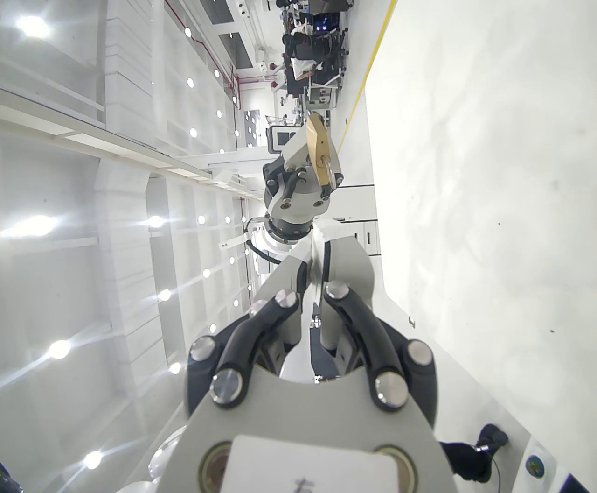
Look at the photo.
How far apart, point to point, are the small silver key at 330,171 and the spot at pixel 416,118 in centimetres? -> 28.1
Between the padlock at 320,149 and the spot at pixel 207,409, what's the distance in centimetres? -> 16.5
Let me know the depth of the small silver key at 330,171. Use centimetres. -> 17.7
